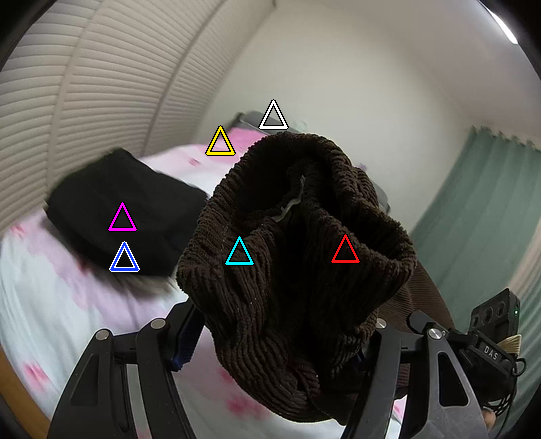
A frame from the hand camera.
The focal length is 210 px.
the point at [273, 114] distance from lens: 200.2 cm.
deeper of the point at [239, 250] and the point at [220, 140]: The point at [220, 140].
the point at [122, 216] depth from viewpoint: 26.9 cm.
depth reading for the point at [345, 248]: 6.4 cm.
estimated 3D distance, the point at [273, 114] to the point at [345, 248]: 230.5 cm.
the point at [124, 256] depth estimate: 24.7 cm.
